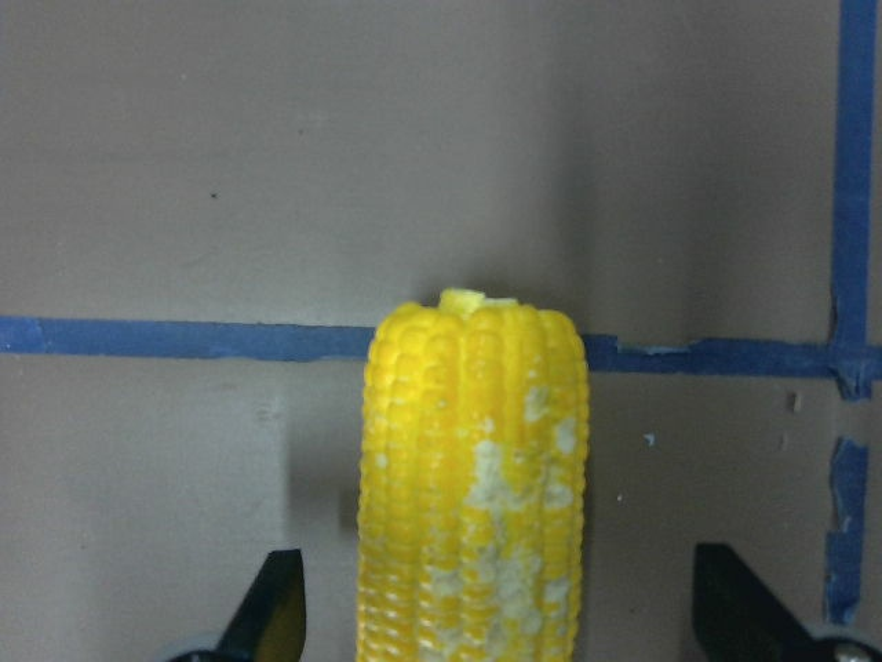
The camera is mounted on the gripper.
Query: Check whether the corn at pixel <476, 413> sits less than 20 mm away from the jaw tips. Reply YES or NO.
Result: NO
